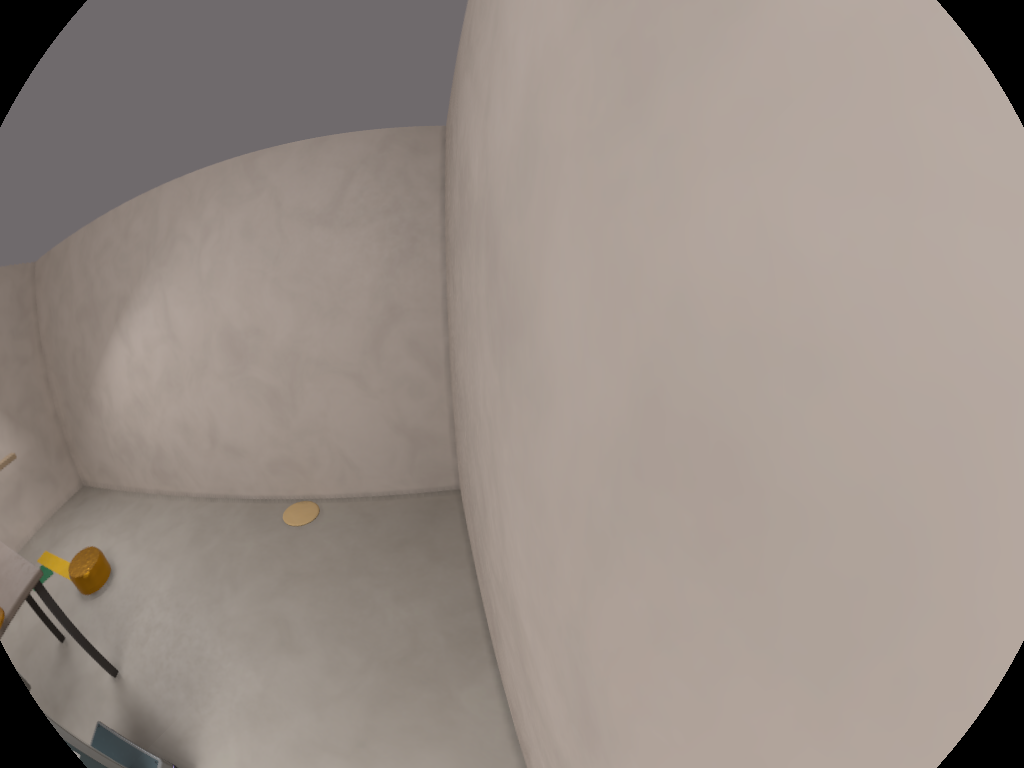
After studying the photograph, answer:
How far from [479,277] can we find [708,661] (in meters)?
0.679

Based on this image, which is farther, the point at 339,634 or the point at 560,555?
the point at 339,634

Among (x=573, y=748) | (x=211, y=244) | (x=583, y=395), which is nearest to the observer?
(x=583, y=395)

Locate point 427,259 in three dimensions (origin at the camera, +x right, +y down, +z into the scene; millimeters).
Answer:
(-548, -807, 2095)

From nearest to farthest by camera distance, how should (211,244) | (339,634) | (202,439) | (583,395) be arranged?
(583,395) → (339,634) → (211,244) → (202,439)

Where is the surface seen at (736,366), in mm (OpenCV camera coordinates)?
(76, -6, 100)

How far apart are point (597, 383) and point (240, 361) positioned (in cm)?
267.7

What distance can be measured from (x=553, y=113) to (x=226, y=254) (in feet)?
8.563

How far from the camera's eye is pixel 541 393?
0.325 m

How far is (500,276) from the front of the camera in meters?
0.468

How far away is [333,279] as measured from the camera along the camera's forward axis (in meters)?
1.983

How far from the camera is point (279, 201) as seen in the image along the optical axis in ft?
5.623

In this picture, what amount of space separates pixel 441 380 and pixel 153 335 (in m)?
2.501

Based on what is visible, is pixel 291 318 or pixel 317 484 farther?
pixel 317 484

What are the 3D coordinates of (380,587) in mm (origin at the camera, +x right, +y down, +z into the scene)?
(-761, 1178, 1660)

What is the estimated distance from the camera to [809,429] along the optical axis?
7.1cm

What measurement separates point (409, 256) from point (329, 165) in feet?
2.885

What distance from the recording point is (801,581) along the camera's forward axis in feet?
0.218

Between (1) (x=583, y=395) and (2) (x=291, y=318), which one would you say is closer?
(1) (x=583, y=395)

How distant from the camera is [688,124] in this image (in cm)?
9.6

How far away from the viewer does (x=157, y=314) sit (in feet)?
5.367

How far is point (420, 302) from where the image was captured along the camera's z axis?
217.1cm

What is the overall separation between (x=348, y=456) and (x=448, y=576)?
1.191 metres
